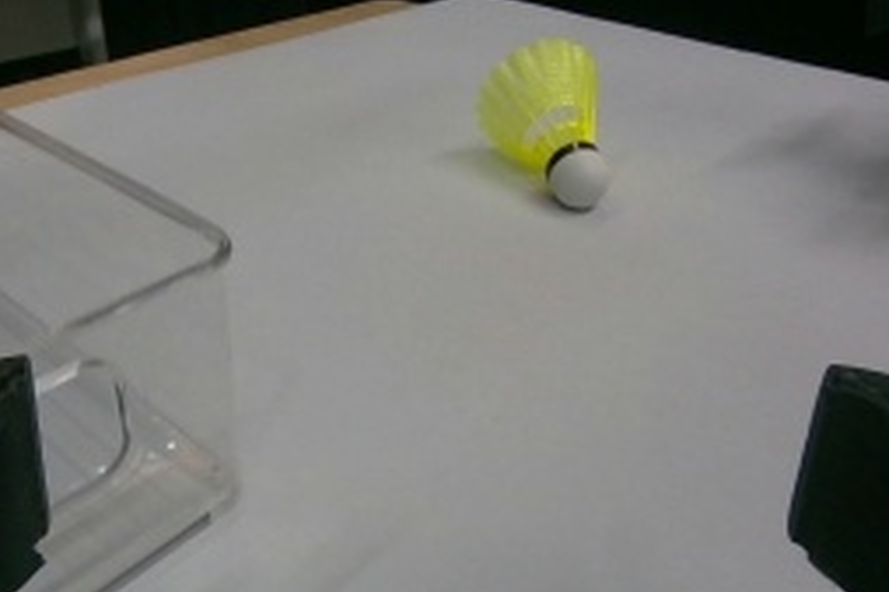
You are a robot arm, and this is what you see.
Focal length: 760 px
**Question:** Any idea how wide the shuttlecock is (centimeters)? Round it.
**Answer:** 5 cm.

